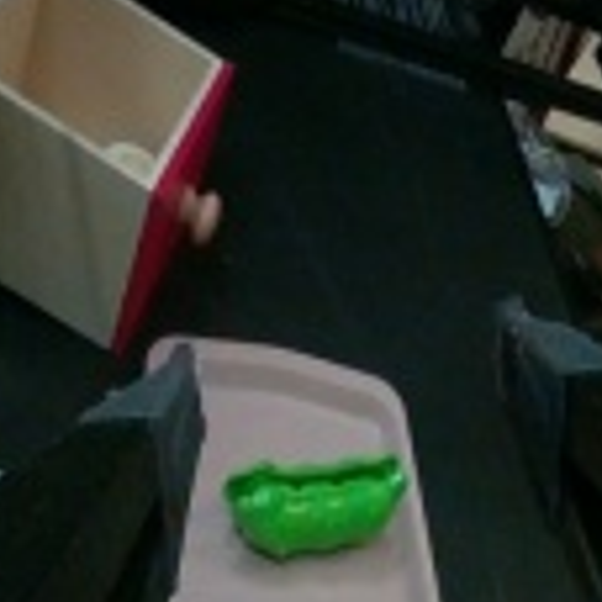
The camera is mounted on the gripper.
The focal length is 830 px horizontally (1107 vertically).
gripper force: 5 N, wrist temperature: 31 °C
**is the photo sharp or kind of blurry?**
it's pretty blurry and looks low resolution.

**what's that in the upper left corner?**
it's an open wooden drawer or box with a red front and a round knob.

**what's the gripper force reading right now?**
the gripper force is 5 N.

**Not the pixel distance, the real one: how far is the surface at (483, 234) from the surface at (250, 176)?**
Around 179 millimetres, point to point.

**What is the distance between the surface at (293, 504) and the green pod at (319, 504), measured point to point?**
13 millimetres or so.

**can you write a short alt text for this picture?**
a robot gripper above a pale tray holding a shiny green pea pod-shaped object, with an open drawer nearby on a dark surface.

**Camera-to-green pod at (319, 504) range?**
Depth: 396 millimetres.

